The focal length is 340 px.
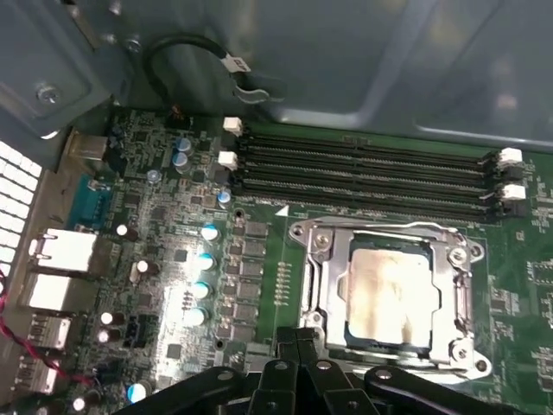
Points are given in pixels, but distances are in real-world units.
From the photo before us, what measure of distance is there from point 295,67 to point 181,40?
5.3cm

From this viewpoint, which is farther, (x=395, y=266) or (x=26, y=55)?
(x=395, y=266)

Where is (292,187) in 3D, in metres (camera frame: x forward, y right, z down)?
(0.186, 0.010, -0.013)

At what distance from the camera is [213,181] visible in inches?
7.42

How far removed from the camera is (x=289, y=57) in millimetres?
156

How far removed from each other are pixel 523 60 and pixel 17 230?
0.218 metres

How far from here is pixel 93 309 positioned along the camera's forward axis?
167 millimetres

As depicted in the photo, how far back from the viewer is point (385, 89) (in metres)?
0.165

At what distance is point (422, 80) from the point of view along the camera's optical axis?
0.156 meters

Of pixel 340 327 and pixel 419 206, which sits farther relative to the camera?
pixel 419 206

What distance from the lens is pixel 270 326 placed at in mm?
167

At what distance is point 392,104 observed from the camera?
17.4cm

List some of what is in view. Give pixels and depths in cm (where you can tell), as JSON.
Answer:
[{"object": "looped black cable", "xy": [185, 40]}, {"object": "thin wire lever", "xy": [420, 225]}, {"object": "cpu cover", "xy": [333, 282], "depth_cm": 16.8}]

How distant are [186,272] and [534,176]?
0.200m

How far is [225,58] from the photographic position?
0.157 m

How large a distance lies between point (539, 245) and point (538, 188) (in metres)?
0.033

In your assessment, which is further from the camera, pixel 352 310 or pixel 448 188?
pixel 448 188

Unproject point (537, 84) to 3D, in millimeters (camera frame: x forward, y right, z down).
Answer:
(149, 115, -56)
